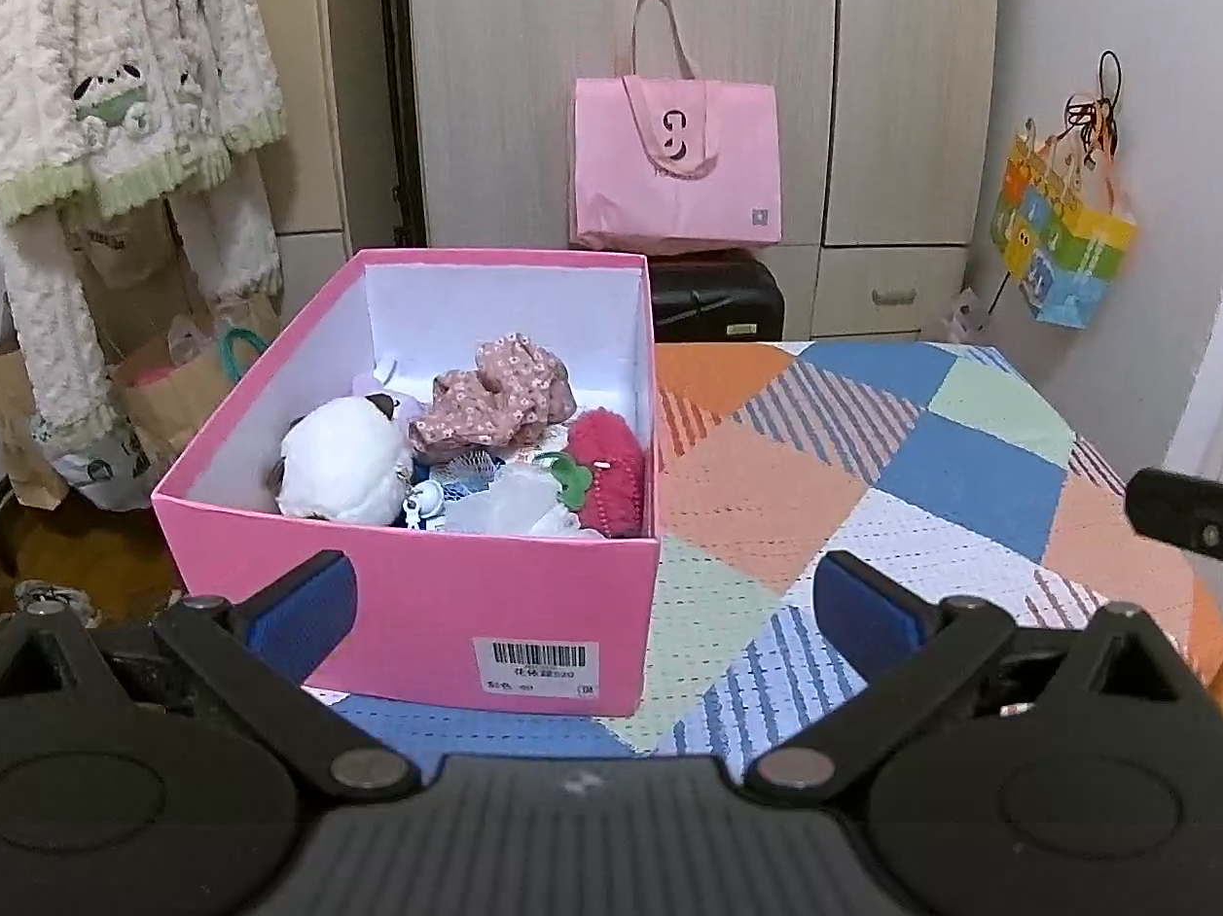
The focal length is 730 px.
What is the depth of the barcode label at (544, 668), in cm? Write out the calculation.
True size ≈ 4.9 cm
Edge pixels: (477, 665), (598, 671)
Apparent size = √((598 - 477)² + (671 - 665)²) = 121 px
Distance = focal length · true size / apparent size = 730 · 4.9 / 121 = 29.6 cm
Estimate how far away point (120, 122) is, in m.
0.75
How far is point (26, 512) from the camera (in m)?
1.25
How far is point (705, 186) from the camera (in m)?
1.04
